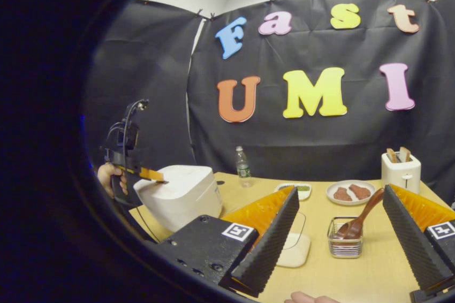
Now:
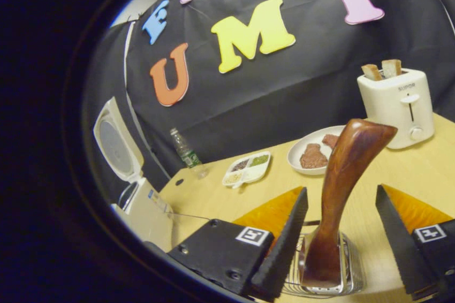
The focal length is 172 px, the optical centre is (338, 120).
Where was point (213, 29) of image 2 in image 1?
[285, 76]
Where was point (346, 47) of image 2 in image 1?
[381, 127]
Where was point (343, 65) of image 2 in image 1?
[375, 140]
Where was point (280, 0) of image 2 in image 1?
[342, 71]
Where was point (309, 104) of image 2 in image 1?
[343, 160]
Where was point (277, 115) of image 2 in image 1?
[317, 161]
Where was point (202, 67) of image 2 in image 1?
[268, 104]
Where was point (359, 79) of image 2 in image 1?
[383, 155]
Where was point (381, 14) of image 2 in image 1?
[412, 104]
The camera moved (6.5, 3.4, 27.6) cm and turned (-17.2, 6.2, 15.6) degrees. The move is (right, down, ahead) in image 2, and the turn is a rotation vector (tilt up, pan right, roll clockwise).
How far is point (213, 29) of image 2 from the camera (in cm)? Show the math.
In image 1: (285, 76)
Lens distortion: too large to triangulate
Depth ~ 51.6 cm
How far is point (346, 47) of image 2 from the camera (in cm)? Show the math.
In image 1: (381, 127)
Lens distortion: too large to triangulate
Depth ~ 60.0 cm
